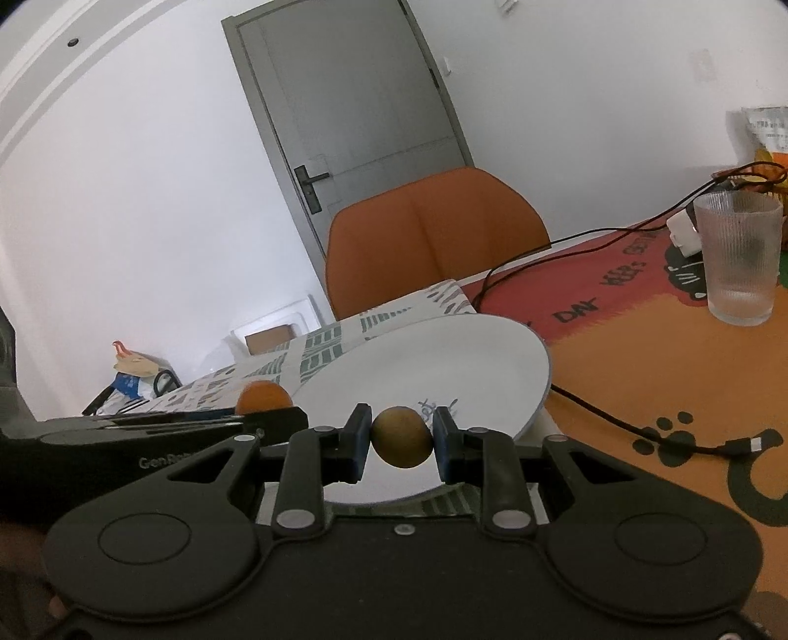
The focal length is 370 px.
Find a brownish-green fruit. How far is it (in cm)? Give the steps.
Position in the image: (402, 437)
Endpoints: (377, 454), (424, 421)
Size in the image = √((424 - 377)² + (454 - 421)²) = 57 px
Actual size ≈ 1.9 cm
Distance = focal length · actual size / size in the image = 370 · 1.9 / 57 = 12.3 cm
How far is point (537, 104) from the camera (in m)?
0.90
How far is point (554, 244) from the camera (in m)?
0.58
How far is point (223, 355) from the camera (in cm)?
162.1
